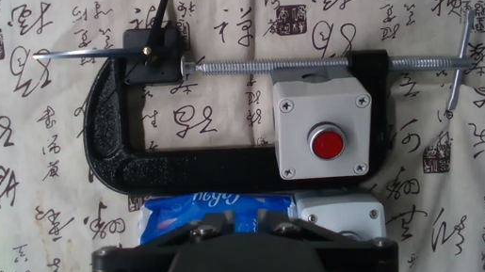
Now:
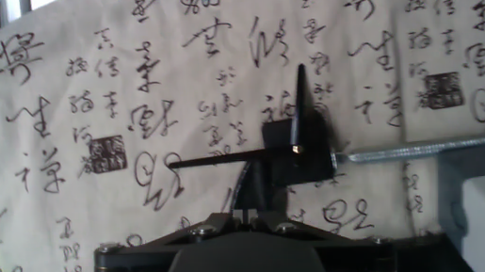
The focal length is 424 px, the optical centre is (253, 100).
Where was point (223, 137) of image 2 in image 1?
[92, 41]
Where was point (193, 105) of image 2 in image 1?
[67, 9]
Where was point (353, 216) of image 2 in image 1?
[200, 120]
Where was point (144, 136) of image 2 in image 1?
[21, 32]
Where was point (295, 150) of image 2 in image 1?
[145, 51]
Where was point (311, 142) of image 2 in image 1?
[163, 49]
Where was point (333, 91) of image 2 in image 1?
[195, 10]
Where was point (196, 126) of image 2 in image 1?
[68, 28]
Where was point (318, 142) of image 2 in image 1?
[170, 50]
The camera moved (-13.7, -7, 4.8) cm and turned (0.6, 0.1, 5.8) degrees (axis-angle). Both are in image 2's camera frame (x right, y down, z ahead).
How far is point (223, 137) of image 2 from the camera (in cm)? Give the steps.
In image 1: (92, 41)
Lens distortion: small
With the camera's turn undone = (92, 41) rotated by (-0.6, -0.1, -5.8) degrees = (86, 62)
Shift in x = 86 − 223 = -137 px
Pixels from centre = 86 − 253 = -167 px
Depth = (focal length × move right − pixels from centre × move ahead) / shift = (424 × (-13.7) − (-167) × 4.8) / (-137) = (-5808.8 − (-801.6)) / (-137) = -5007.2 / (-137) = 36.5 cm
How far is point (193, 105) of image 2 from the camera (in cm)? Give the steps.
In image 1: (67, 9)
Lens distortion: small
With the camera's turn undone = (67, 9) rotated by (-0.6, -0.1, -5.8) degrees = (58, 33)
Shift in x = 58 − 193 = -135 px
Pixels from centre = 58 − 253 = -195 px
Depth = (focal length × move right − pixels from centre × move ahead) / shift = (424 × (-13.7) − (-195) × 4.8) / (-135) = (-5808.8 − (-936)) / (-135) = -4872.8 / (-135) = 36.1 cm
